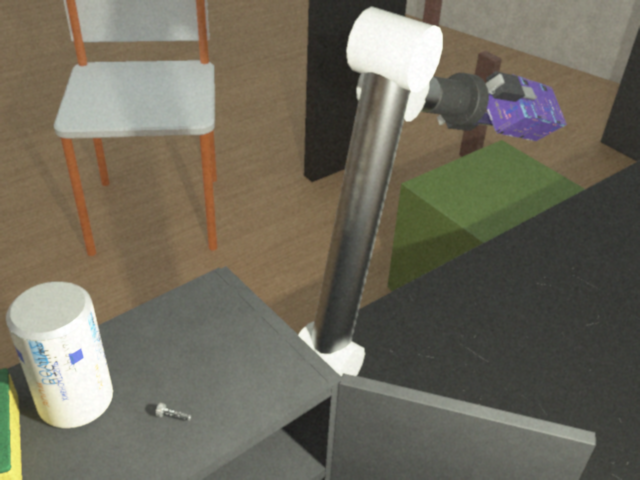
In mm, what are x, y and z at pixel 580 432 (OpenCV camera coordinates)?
(237, 175, 643)

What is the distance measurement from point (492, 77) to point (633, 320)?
18.74 inches

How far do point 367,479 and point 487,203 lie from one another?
3.957 feet

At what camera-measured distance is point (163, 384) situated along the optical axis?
2.187ft

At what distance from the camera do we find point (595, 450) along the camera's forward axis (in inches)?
38.46

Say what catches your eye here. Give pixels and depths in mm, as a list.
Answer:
- bolt (163, 411): 634 mm
- can (61, 353): 563 mm

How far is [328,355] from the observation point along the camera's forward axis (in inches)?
35.37

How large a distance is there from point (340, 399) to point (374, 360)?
1.318 feet

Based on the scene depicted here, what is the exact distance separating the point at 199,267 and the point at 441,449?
1.588m

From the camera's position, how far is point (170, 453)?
24.02 inches

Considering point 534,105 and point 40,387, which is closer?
point 40,387

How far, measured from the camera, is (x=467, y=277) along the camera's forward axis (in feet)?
4.069

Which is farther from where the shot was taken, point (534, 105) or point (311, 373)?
point (534, 105)

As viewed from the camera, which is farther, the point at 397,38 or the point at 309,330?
the point at 309,330

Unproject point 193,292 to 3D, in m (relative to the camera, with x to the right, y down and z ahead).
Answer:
(-0.137, 0.057, 0.763)

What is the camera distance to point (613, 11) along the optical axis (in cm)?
314.2

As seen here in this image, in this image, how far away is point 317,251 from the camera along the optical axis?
7.482 feet

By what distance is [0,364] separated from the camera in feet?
6.162
